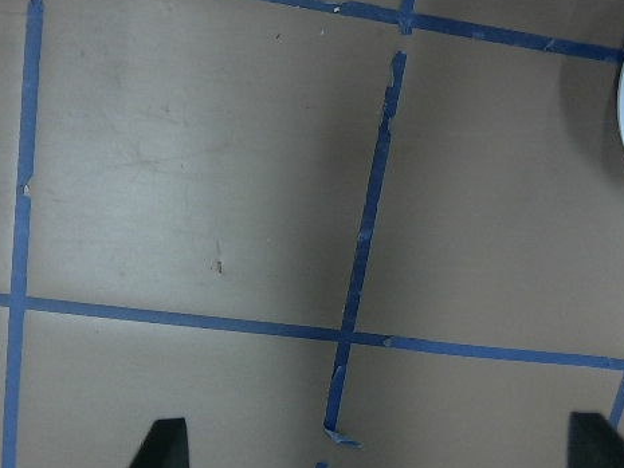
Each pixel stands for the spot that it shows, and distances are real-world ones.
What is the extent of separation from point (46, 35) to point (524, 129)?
0.334 metres

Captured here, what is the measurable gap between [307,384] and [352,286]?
88mm

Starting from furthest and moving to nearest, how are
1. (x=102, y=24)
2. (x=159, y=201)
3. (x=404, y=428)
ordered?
(x=404, y=428) > (x=159, y=201) > (x=102, y=24)

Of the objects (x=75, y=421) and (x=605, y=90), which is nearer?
(x=605, y=90)

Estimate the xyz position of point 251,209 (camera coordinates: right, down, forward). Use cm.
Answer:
(-4.3, -1.8, 44.9)

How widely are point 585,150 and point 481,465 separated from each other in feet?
0.902

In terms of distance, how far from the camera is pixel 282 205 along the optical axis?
0.450 meters

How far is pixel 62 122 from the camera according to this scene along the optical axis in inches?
16.53

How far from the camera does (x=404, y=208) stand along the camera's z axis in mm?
458

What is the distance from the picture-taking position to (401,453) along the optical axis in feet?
1.709

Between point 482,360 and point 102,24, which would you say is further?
point 482,360

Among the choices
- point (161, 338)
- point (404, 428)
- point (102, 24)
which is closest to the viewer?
point (102, 24)

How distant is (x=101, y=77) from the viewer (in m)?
0.413

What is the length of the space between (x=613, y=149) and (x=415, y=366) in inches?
8.85

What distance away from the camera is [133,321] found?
0.466m

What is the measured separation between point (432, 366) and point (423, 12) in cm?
27.0

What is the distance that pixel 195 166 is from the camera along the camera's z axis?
1.431 ft

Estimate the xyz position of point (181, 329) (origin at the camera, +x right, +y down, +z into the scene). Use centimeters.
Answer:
(-9.7, 7.1, 47.2)

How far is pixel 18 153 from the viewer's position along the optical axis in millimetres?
424

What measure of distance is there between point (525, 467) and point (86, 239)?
40.3 cm

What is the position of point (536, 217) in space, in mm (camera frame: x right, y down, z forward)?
(170, -12, 469)

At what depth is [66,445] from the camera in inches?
19.38

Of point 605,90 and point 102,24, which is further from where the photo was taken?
point 605,90
